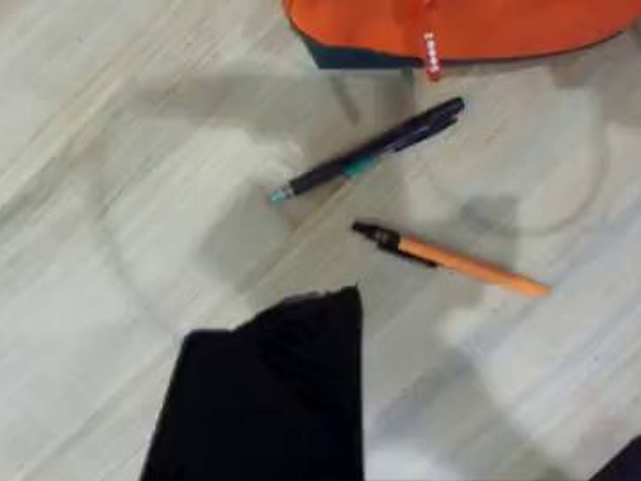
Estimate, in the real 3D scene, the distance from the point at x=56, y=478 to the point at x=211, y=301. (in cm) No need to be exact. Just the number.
16

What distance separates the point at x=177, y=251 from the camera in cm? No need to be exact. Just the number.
44

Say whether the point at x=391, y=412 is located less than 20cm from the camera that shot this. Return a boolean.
false

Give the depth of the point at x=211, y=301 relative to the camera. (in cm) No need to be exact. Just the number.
44

